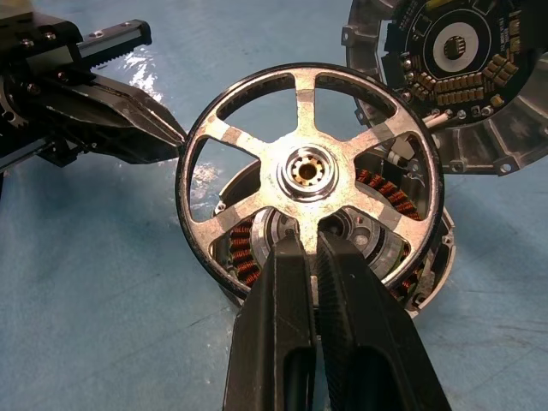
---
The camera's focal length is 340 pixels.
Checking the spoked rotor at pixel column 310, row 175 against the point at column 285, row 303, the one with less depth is the point at column 285, row 303.
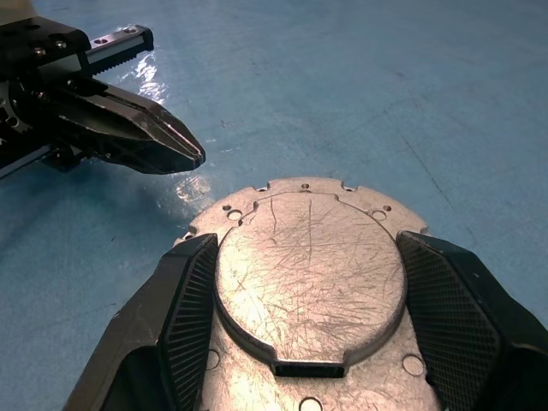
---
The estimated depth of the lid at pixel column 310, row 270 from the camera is 9.4 centimeters.
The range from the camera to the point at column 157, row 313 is 6.6 centimeters.
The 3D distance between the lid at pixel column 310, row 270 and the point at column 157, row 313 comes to 4.3 centimeters.
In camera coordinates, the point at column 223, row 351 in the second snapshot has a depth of 8.5 centimeters.
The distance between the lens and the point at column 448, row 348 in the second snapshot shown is 7.3 centimeters.
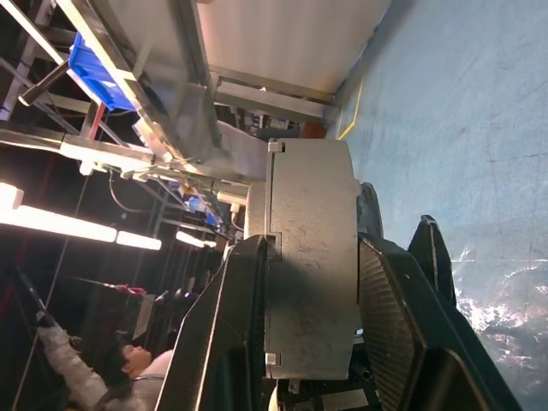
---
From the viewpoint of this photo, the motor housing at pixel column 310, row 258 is 9.3 centimeters away.
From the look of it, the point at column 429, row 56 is 39.6 centimeters from the camera.
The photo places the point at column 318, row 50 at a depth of 79.0 centimeters.
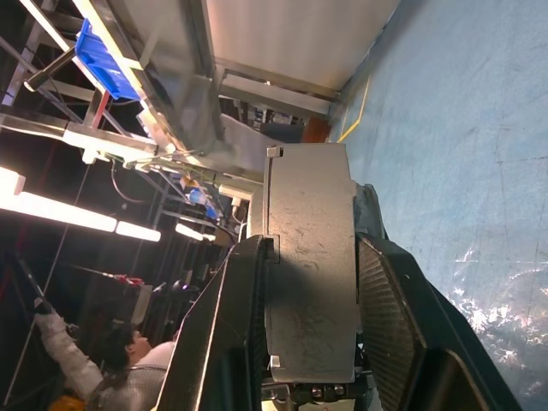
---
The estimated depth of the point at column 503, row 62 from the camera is 27.0 centimeters.
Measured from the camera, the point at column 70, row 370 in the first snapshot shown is 14.3 centimeters away.
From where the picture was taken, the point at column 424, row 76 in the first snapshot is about 12.3 centimeters away.
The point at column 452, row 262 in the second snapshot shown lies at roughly 7.7 centimeters from the camera.
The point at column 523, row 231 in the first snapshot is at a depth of 15.0 centimeters.
